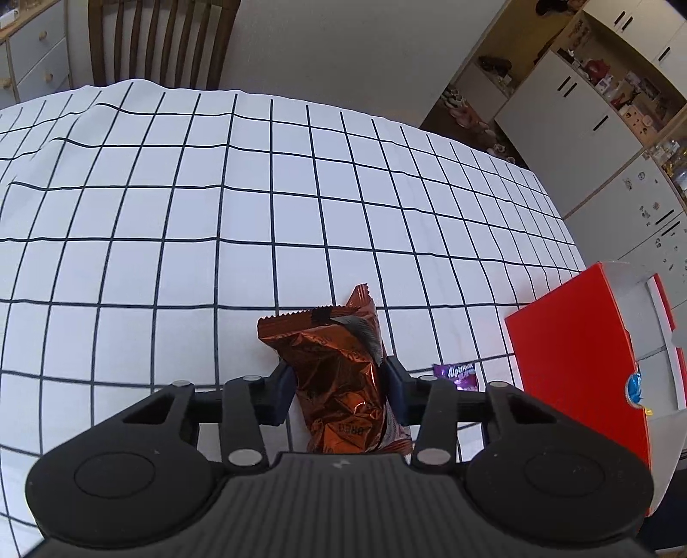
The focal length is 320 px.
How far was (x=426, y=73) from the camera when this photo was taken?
876mm

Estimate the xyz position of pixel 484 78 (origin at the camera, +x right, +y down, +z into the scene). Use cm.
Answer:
(113.5, -163.1, 194.4)

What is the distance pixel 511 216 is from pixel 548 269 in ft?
0.252

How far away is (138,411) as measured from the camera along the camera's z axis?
72 millimetres

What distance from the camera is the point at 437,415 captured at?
0.077 m

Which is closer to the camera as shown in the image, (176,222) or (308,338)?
(308,338)

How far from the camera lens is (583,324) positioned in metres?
0.181

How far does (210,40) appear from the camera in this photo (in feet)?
1.850

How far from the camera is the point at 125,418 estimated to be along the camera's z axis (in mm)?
68

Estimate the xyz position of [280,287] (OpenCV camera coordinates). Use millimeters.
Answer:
(-36, 1, 195)

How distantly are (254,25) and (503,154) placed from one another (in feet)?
6.292

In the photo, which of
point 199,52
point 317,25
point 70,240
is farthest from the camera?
point 317,25

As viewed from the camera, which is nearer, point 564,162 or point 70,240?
point 70,240

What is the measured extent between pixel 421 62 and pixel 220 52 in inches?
24.63

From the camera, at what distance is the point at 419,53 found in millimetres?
798

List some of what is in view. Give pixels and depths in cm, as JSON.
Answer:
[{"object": "grid-patterned table", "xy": [171, 240], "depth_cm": 18.1}, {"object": "crinkled copper snack packet", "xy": [339, 369], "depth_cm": 13.0}]

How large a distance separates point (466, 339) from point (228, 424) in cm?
19.9

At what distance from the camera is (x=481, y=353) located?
0.228m
